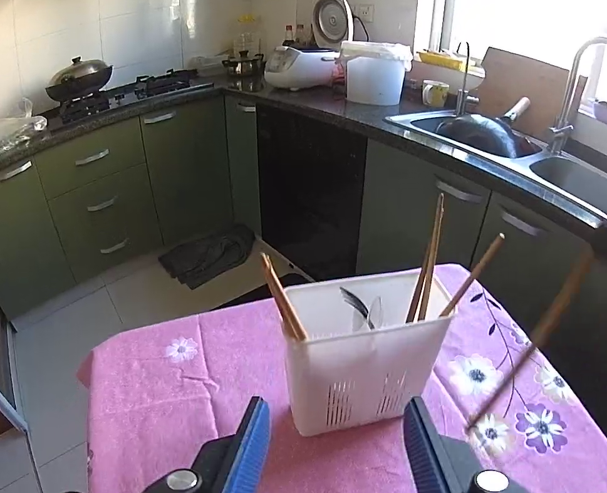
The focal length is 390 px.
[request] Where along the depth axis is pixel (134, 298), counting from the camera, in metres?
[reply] 1.648 metres
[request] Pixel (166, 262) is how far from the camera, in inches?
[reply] 72.8 inches
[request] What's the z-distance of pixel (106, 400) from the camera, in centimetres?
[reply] 40.0 centimetres
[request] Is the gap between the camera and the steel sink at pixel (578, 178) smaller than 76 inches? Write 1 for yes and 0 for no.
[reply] 1
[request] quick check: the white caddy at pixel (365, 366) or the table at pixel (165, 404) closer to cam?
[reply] The white caddy
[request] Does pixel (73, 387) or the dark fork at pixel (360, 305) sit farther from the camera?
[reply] Pixel (73, 387)
